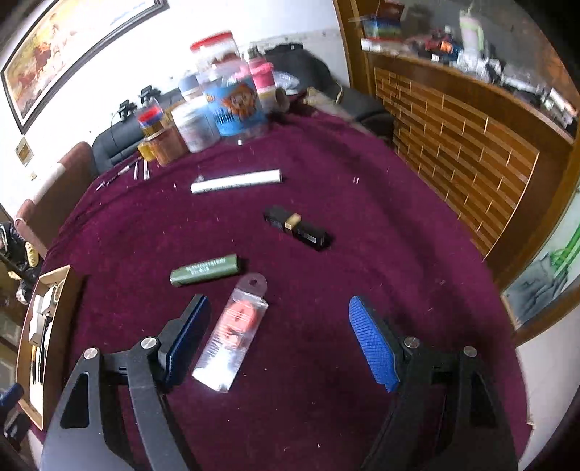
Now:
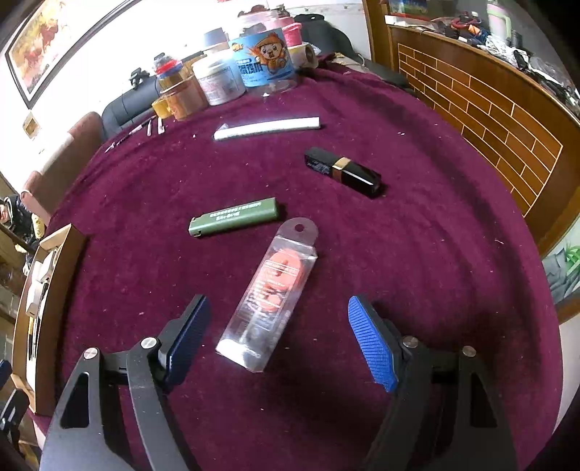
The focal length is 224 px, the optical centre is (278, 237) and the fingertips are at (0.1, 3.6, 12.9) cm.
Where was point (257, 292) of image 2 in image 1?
[221, 333]
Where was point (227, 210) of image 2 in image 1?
[199, 264]
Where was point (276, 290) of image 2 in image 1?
[234, 332]
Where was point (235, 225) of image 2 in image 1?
[206, 278]
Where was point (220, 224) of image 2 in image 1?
[194, 277]
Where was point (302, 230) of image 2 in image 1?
[255, 285]
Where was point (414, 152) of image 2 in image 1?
[365, 201]
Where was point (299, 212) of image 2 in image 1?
[257, 266]
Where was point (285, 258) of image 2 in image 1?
[241, 308]
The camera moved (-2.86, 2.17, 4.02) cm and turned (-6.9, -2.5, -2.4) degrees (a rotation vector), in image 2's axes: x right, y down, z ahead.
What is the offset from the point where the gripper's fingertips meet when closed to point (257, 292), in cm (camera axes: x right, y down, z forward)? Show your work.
Same point in image 1: (221, 333)
Lens distortion: too large to triangulate
Depth by eye ≈ 13.8 cm
Right of the camera = (x - centre x) * depth / focal length = (257 - 278) * 13.8 / 224 = -1.3 cm
Down from the camera = (y - centre y) * depth / focal length = (292 - 237) * 13.8 / 224 = 3.4 cm
From the fingertips = (right, down, depth) - fingertips = (-1.3, 3.4, 13.8) - (0.1, 3.6, 12.9) = (-1.4, -0.2, 0.9) cm
Would closing now pinch that exact spot? maybe
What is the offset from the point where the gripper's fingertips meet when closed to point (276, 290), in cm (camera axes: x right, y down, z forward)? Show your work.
Same point in image 1: (234, 332)
Lens distortion: too large to triangulate
Depth by eye ≈ 13.5 cm
Right of the camera = (x - centre x) * depth / focal length = (276 - 278) * 13.5 / 224 = -0.1 cm
Down from the camera = (y - centre y) * depth / focal length = (290 - 237) * 13.5 / 224 = 3.2 cm
From the fingertips = (right, down, depth) - fingertips = (-0.1, 3.2, 13.5) - (0.1, 3.6, 12.9) = (-0.2, -0.4, 0.6) cm
Would closing now pinch that exact spot? maybe
